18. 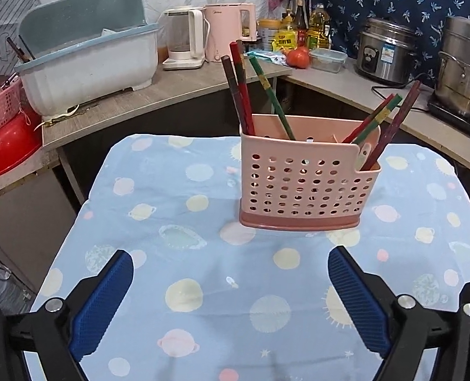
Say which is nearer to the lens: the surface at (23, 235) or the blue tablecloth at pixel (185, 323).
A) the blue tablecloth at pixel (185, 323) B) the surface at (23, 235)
A)
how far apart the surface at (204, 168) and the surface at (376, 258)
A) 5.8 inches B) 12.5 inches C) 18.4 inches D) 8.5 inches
B)
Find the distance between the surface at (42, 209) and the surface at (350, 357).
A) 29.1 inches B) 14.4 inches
A)
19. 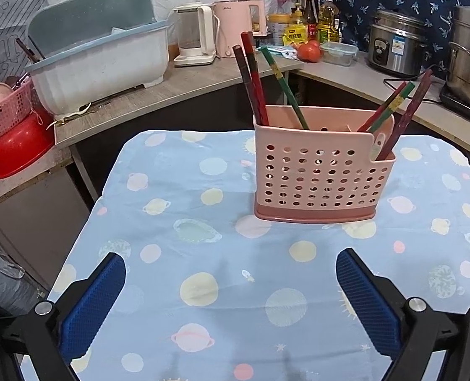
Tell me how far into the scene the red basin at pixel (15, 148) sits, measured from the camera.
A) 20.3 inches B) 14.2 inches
A)
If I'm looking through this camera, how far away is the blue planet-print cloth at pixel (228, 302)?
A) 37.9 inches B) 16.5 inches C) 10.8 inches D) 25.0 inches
C)
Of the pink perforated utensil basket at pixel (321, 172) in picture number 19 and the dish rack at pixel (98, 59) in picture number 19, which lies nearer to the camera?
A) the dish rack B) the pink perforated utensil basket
B)
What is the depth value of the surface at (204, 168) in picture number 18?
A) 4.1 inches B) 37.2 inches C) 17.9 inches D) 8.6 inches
C)
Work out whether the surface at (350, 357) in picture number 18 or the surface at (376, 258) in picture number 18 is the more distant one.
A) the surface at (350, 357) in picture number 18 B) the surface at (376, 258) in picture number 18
B)
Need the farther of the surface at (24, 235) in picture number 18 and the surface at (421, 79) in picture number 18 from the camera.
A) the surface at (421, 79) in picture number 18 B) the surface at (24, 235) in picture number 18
A)
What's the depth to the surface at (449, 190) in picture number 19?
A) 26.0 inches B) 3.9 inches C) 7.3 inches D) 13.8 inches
D)
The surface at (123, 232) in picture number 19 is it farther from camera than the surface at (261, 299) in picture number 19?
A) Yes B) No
A)
